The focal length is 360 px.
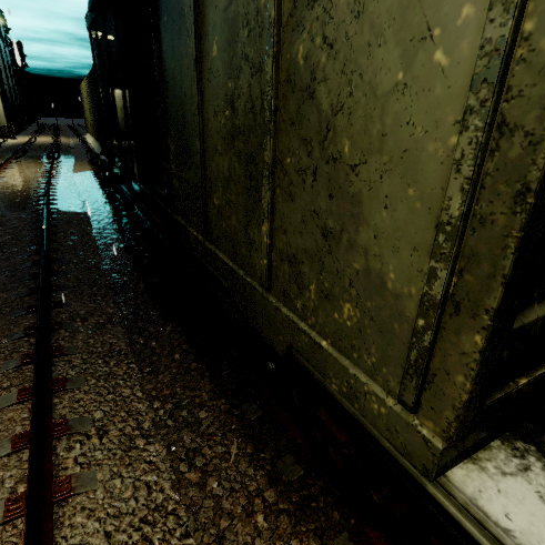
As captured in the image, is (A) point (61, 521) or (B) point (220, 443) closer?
(A) point (61, 521)

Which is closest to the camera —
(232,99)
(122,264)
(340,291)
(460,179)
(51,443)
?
(460,179)

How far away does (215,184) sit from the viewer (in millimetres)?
3216

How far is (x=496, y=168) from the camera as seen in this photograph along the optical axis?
3.50 feet

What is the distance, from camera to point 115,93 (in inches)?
284

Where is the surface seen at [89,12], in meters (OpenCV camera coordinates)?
(-4.01, -5.70, 8.13)

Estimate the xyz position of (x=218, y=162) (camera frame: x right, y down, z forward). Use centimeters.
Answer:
(-46, -94, 308)

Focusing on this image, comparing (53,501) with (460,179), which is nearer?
(460,179)

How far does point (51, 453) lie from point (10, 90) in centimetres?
6078

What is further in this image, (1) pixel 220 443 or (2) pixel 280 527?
(1) pixel 220 443

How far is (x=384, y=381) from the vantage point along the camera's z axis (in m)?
1.67

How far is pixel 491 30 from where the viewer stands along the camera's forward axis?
1.00m

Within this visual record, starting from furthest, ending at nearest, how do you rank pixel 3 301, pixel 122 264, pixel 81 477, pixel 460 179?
1. pixel 122 264
2. pixel 3 301
3. pixel 81 477
4. pixel 460 179

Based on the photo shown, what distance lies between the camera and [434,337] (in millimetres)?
1354

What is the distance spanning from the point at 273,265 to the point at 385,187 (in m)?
1.15

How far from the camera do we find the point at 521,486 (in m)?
1.46

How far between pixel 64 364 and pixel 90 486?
187 cm

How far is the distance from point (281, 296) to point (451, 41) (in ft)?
5.49

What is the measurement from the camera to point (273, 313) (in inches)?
99.9

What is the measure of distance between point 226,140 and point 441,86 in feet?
6.33

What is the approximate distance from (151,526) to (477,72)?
11.2 ft

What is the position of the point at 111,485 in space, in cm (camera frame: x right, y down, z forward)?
(-135, 180, 299)

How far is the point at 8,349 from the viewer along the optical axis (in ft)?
15.2
